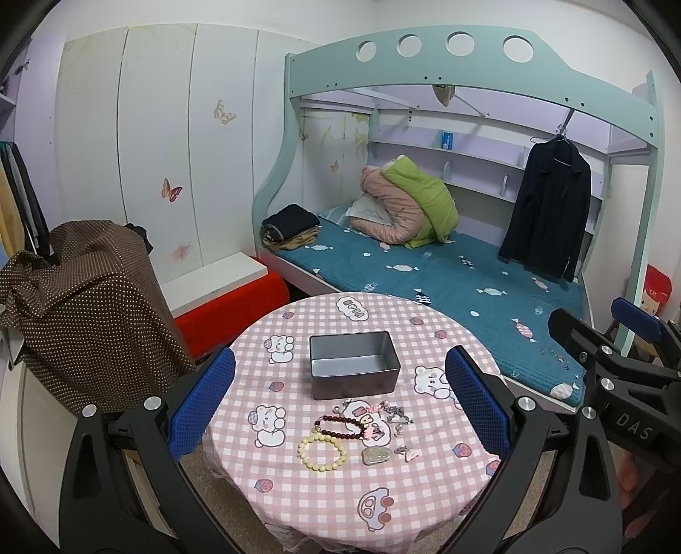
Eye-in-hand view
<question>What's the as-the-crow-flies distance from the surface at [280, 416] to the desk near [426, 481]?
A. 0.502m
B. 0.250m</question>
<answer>B</answer>
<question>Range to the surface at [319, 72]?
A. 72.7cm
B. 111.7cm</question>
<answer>B</answer>
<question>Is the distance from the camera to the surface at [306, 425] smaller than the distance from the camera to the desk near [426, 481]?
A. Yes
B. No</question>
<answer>B</answer>
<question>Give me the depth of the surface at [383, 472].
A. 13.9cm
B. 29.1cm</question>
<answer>B</answer>
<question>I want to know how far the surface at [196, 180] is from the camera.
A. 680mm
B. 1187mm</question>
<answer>B</answer>
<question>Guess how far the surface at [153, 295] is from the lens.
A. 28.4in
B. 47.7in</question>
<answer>A</answer>
